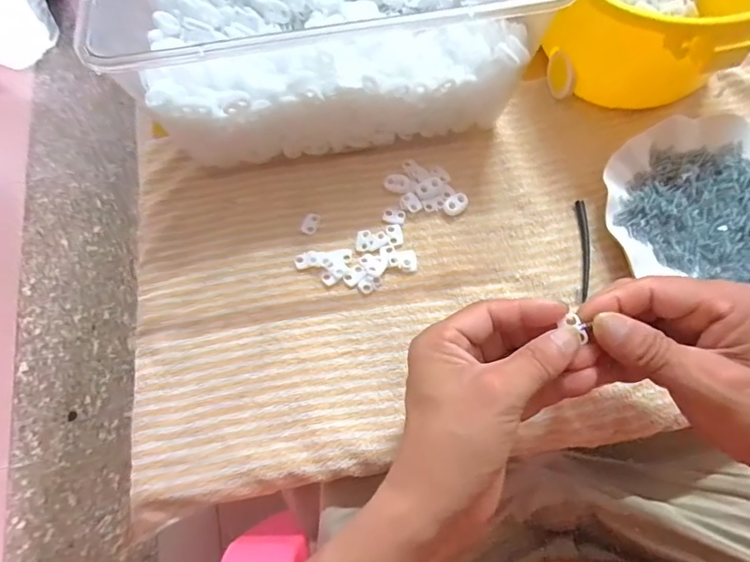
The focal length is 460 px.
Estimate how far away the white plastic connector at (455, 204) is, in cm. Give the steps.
Edges: (444, 212), (467, 196)
Real size ≈ 2.3 cm
Apparent size = √((467 - 444)² + (212 - 196)²) = 28 px
Depth = focal length · real size / apparent size = 460 · 2.3 / 28 = 37.8 cm
